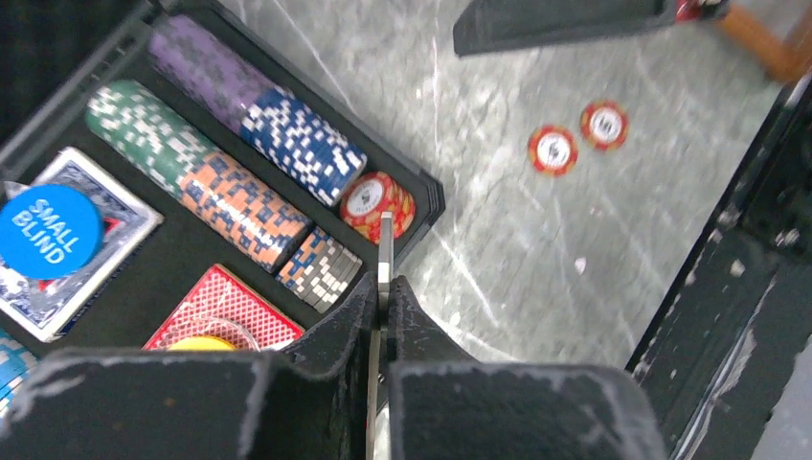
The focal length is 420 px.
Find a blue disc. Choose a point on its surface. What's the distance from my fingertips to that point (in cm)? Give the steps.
Where the fingertips would meet: at (388, 281), depth ≈ 14.9 cm
Blue disc: at (48, 230), depth ≈ 21.2 cm
Ahead = object depth - fingertip depth = 21.2 - 14.9 = 6.3 cm
Right of the fingertips ≈ -17.9 cm
Down from the fingertips ≈ -1.9 cm
Distance = √(ahead² + right² + down²) = √(6.3² + (-17.9)² + (-1.9)²) = 19.1 cm
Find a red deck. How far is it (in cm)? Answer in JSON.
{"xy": [225, 302], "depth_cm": 23.2}
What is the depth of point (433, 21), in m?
0.319
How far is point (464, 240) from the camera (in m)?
0.311
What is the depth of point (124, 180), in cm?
23.9
